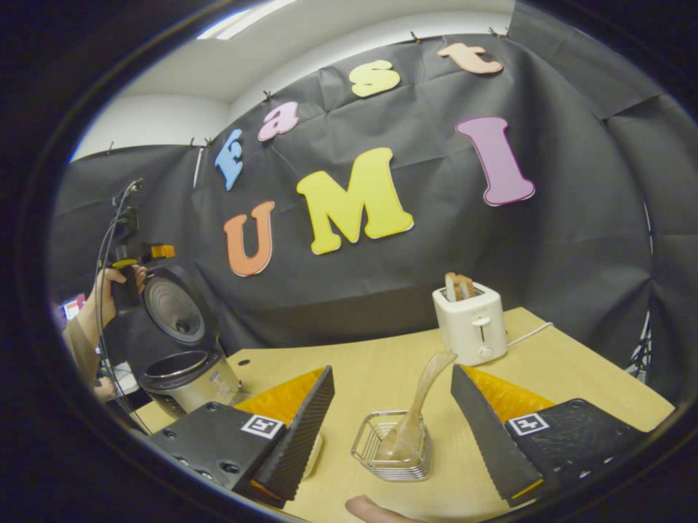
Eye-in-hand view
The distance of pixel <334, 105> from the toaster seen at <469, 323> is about 984 mm.
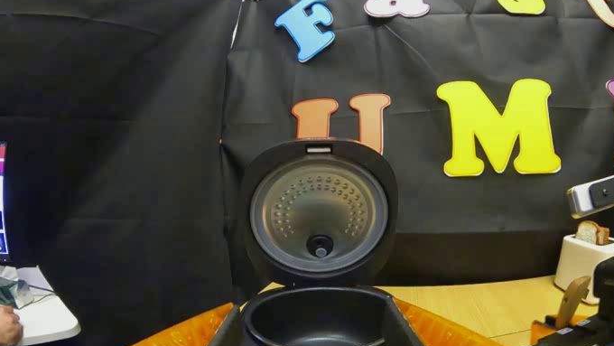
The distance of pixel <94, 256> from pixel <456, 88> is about 1162 mm.
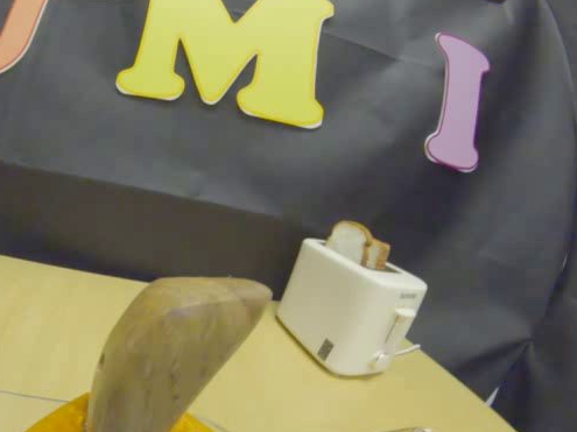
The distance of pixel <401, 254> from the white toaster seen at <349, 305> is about 293 mm.
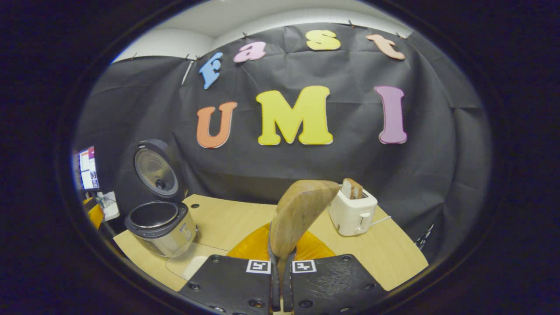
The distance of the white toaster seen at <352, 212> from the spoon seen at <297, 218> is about 383 mm.
